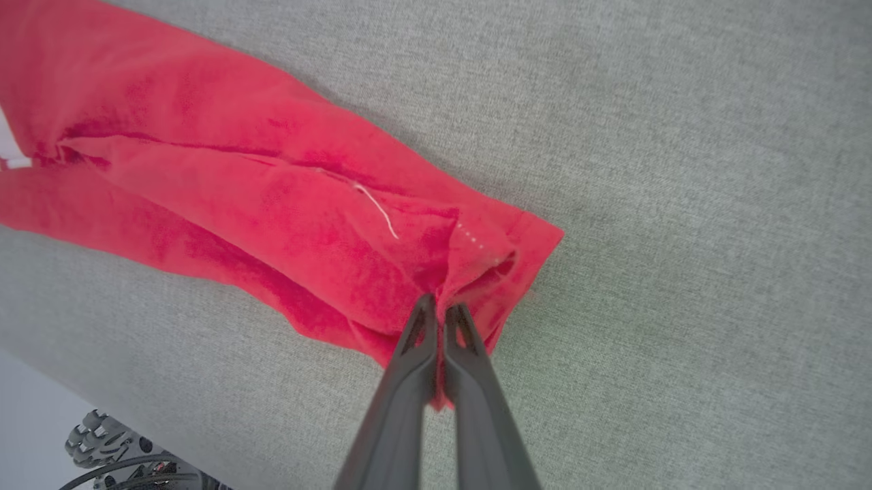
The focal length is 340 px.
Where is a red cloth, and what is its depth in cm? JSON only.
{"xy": [207, 174], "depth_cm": 14.7}
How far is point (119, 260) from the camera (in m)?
0.192
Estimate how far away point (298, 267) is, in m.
0.147
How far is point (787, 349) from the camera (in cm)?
13.4
